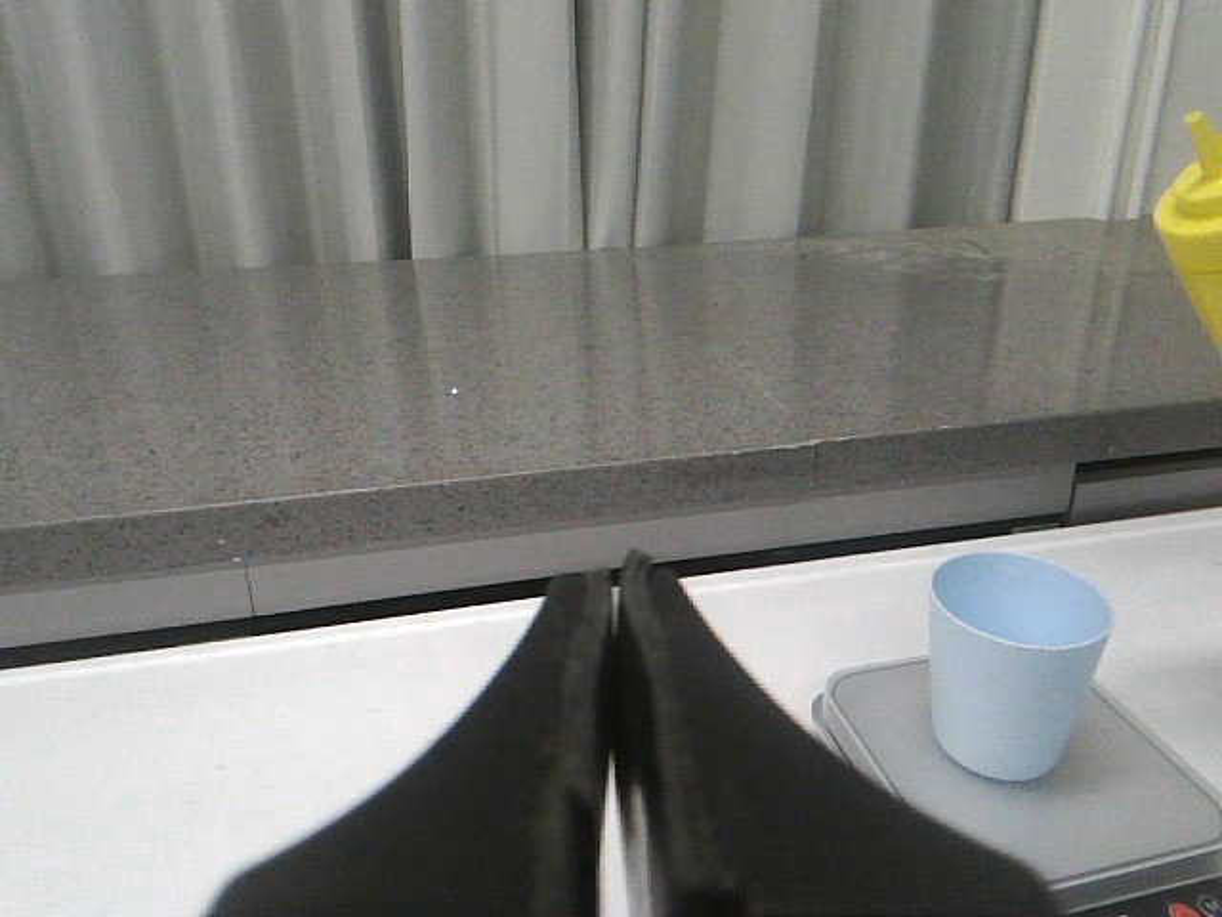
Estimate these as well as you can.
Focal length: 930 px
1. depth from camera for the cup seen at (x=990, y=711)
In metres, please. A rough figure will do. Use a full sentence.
From the lens, the cup seen at (x=990, y=711) is about 0.42 m away.
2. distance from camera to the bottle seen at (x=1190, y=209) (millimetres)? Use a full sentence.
The bottle seen at (x=1190, y=209) has a depth from the camera of 400 mm.
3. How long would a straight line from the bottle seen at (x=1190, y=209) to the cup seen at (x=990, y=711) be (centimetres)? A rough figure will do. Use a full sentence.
Between the bottle seen at (x=1190, y=209) and the cup seen at (x=990, y=711), the distance is 23 cm.
